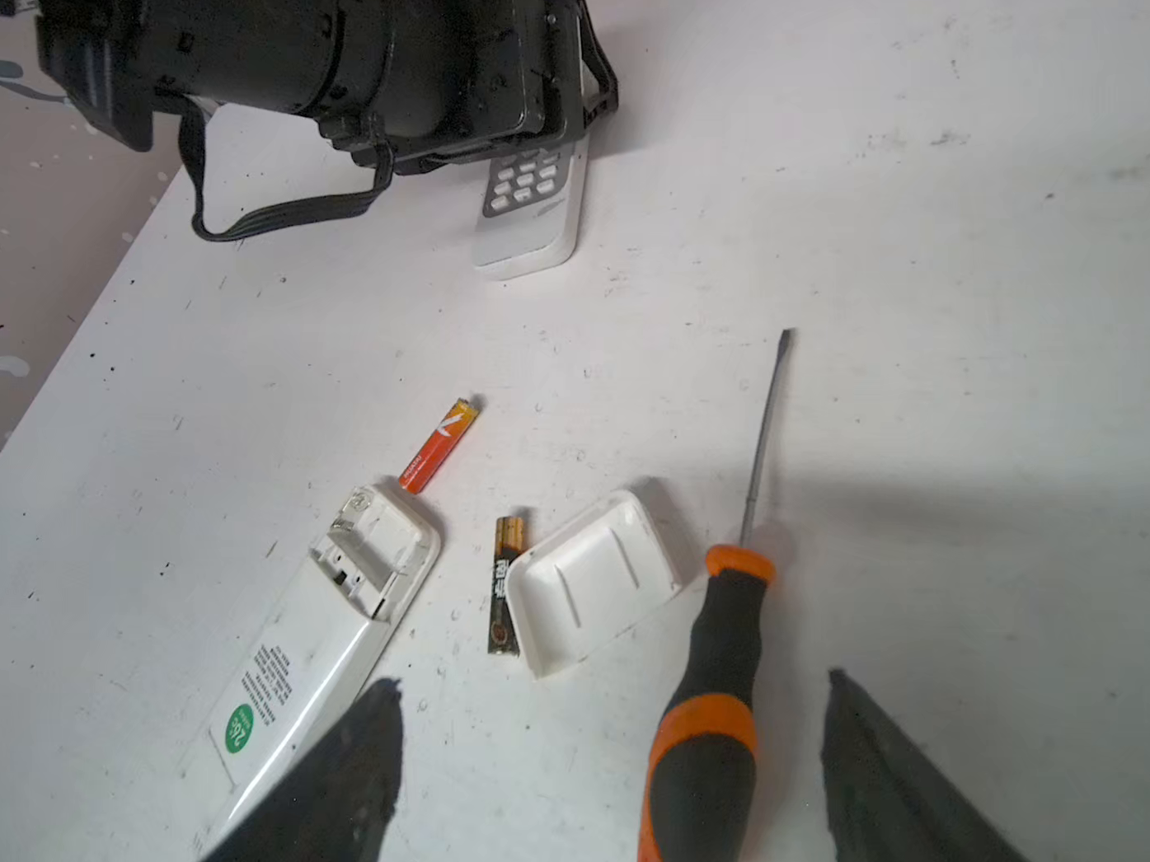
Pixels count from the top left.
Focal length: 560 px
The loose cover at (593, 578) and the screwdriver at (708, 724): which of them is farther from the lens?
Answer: loose cover
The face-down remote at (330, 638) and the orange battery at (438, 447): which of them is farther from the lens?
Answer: orange battery
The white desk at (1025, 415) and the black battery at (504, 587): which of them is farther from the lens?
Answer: black battery
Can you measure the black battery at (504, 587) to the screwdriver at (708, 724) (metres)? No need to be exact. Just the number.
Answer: 0.08
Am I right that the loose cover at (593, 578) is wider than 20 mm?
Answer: yes
